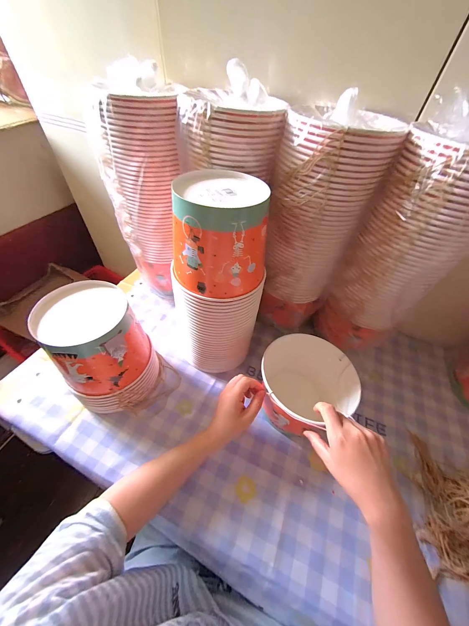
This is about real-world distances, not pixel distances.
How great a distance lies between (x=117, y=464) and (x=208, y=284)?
0.345m

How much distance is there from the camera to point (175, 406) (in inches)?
18.41

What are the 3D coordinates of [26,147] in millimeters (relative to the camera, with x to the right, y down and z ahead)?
(-694, -551, 781)

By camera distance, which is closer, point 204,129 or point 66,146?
point 204,129

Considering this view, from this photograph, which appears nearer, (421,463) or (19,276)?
(421,463)

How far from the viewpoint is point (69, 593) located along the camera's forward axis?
0.215 metres

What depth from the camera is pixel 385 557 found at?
0.814 feet

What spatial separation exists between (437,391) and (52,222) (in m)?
1.298

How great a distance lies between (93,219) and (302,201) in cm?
95.5

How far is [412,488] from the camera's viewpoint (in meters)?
0.416

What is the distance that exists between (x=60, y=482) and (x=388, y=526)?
4.385 feet

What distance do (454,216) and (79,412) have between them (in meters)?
0.676

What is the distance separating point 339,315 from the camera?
0.497 metres

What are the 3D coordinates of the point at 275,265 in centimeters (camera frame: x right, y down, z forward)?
(8.2, -9.5, 46.4)

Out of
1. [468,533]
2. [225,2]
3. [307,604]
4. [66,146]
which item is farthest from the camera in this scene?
[66,146]

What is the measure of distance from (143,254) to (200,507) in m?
0.513

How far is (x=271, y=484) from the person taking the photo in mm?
398

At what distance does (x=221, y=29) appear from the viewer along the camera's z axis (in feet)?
1.513

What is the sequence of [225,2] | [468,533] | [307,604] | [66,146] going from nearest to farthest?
[307,604]
[468,533]
[225,2]
[66,146]

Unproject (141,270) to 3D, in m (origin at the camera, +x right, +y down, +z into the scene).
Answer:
(-0.238, -0.110, 0.598)

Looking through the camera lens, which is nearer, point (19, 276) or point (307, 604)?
point (307, 604)

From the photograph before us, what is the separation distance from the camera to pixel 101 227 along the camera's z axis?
1017 millimetres

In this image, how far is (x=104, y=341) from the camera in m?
0.335
